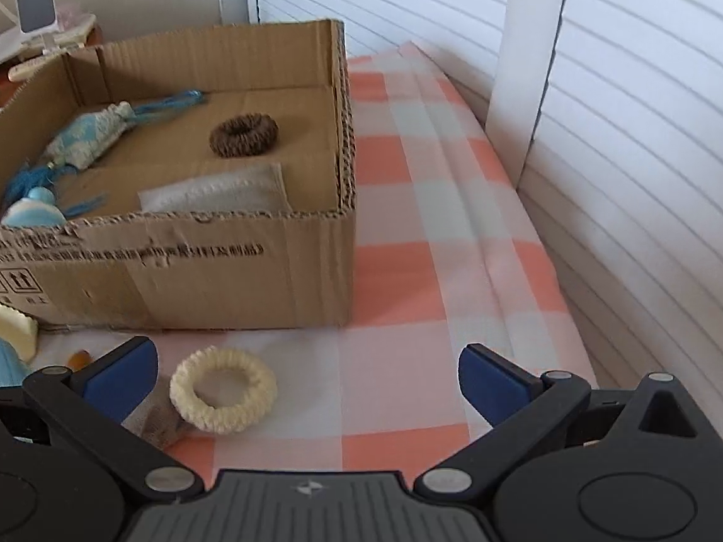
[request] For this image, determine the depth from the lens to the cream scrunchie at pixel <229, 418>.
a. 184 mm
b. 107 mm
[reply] a.
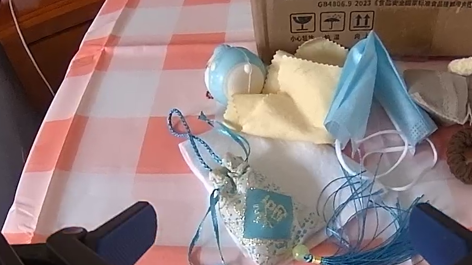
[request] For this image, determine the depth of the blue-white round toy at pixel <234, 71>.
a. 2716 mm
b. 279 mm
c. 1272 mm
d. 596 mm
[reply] b.
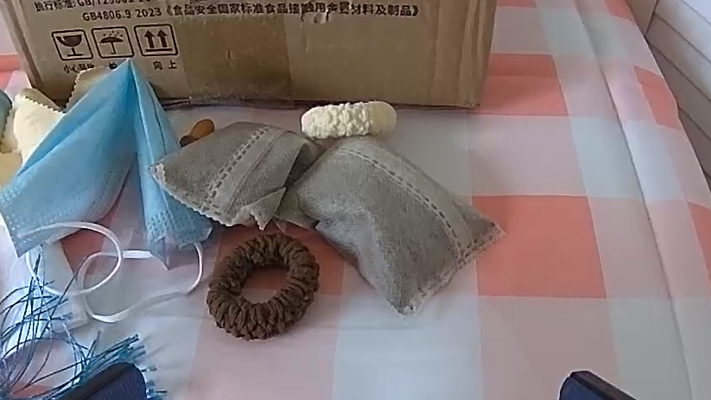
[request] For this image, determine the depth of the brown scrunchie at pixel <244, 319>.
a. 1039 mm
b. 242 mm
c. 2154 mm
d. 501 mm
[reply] b.
